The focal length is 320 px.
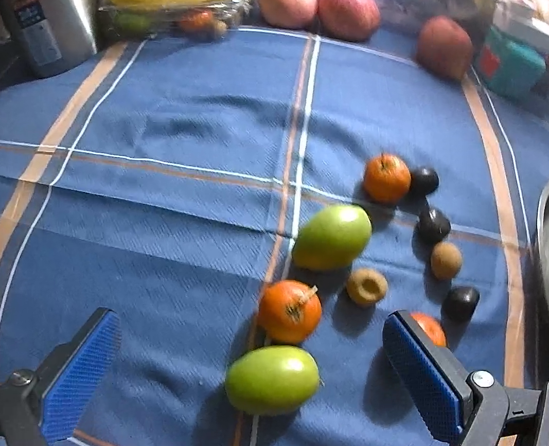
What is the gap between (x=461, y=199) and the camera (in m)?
0.25

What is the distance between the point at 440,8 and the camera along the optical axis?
0.33 m

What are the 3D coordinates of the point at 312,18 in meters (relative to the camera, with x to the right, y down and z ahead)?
(0.052, -0.256, 0.336)

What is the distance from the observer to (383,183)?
222 millimetres

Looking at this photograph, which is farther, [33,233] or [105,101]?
[105,101]

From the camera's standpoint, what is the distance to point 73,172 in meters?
0.23

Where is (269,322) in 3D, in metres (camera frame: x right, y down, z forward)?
(-0.002, 0.056, 0.172)

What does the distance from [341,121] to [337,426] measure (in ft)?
0.79

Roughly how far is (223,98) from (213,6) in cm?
11.9

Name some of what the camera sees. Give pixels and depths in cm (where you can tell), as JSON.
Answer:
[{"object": "blue checked tablecloth", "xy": [167, 144], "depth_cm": 24.9}, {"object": "teal box", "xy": [512, 64]}]

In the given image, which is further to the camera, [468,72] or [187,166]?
[468,72]

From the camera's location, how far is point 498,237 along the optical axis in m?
0.24

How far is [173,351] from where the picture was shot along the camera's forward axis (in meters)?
0.18

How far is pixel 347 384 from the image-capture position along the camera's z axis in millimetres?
179

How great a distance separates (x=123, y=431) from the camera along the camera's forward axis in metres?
0.15

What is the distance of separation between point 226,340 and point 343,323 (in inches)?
3.00

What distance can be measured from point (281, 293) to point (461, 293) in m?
0.13

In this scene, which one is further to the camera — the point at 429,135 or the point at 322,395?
the point at 429,135
